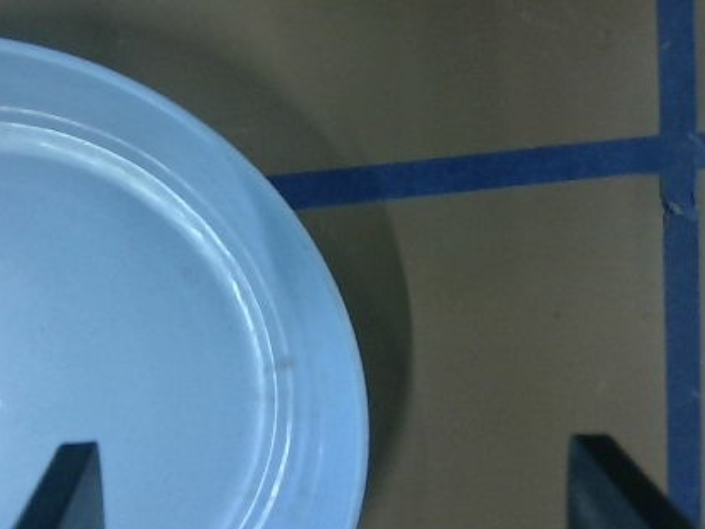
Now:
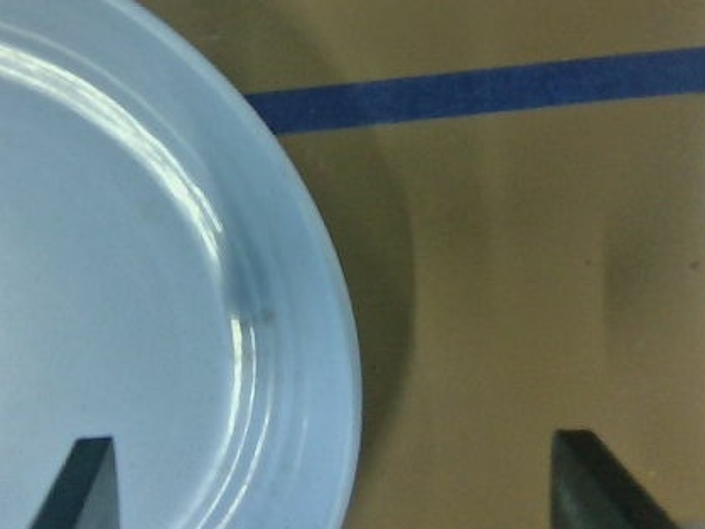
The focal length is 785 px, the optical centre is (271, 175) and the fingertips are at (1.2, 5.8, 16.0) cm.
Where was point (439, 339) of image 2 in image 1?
[433, 381]
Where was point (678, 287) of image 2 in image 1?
[633, 335]
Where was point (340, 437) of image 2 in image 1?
[351, 465]
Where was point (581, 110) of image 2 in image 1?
[547, 188]
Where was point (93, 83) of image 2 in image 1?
[145, 168]
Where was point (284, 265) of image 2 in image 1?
[302, 318]
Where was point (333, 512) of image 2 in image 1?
out of view
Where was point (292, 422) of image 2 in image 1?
[309, 453]
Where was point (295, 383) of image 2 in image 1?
[312, 419]
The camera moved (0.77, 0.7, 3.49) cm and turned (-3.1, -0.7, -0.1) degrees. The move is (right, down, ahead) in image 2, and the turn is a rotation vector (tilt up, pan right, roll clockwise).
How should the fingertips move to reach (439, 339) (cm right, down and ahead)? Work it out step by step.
Same point in image 1: (433, 381)
Lens distortion: small
Corrected for the turn = (433, 381) rotated by (3.1, 0.7, 0.1) degrees = (441, 337)
Shift in x = 441 − 439 = 2 px, too small to triangulate
Estimated depth ≈ 18.4 cm
Right of the camera = (x − centre x) × depth ÷ focal length = (439 − 271) × 18.4 ÷ 785 = 3.9 cm
Down from the camera = (y − centre y) × depth ÷ focal length = (339 − 175) × 18.4 ÷ 785 = 3.8 cm
Offset = (right, down, depth) − fingertips = (3.9, 3.8, 18.4) − (1.2, 5.8, 16.0) = (2.7, -2.0, 2.4) cm
If I closed now, would that point be between the fingertips? no
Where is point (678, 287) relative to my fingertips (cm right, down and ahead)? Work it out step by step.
Same point in image 1: (633, 335)
Lens distortion: small
Corrected for the turn = (633, 335) rotated by (3.1, 0.7, 0.1) degrees = (641, 293)
Shift in x = 641 − 678 = -37 px
Pixels from centre = 641 − 271 = 370 px
Depth = (focal length × move right − pixels from centre × move ahead) ÷ shift = (785 × 0.77 − 370 × 3.49) ÷ (-37) = (604.45 − 1291.3) ÷ (-37) = -686.85 ÷ (-37) = 18.6 cm
Right of the camera = (x − centre x) × depth ÷ focal length = (678 − 271) × 18.6 ÷ 785 = 9.6 cm
Down from the camera = (y − centre y) × depth ÷ focal length = (287 − 175) × 18.6 ÷ 785 = 2.7 cm
Offset = (right, down, depth) − fingertips = (9.6, 2.7, 18.6) − (1.2, 5.8, 16.0) = (8.4, -3.1, 2.6) cm
If I closed now, would that point be between the fingertips? no
